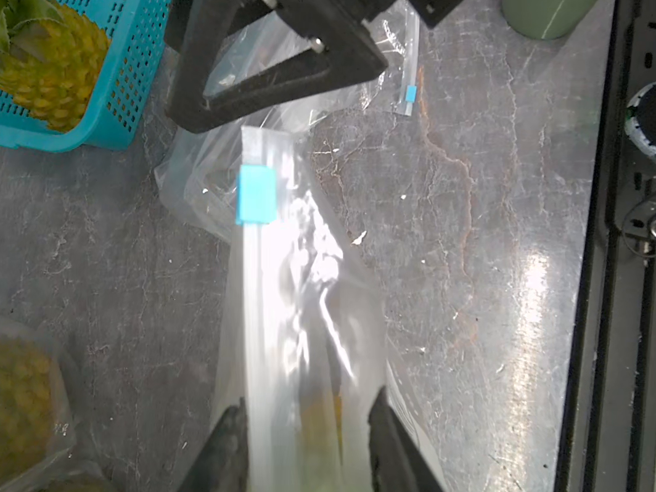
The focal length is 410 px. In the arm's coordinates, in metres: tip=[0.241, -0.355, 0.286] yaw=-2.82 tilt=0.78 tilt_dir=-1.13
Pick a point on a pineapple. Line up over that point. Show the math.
Pineapple: pixel (32, 47)
Going straight down, the gripper lands at: (306, 422)
Offset right in the picture ~ -0.221 m
Offset up in the picture ~ 0.209 m
Picture right, in the arm's axes = (cos(yaw), sin(yaw)) = (cos(-2.82), sin(-2.82)) = (-0.949, -0.316)
Picture up, in the arm's axes = (-sin(yaw), cos(yaw)) = (0.316, -0.949)
Move = offset right * picture right + offset up * picture up = -0.221 * (-0.949, -0.316) + 0.209 * (0.316, -0.949) = (0.276, -0.129) m
Target = tip + move = (0.241, -0.355) + (0.276, -0.129) = (0.517, -0.484) m
Distance to move = sqrt(0.276**2 + (-0.129)**2) = 0.305 m
Lined up before the move (within 0.02 m)? 0.305 >= 0.02, so no
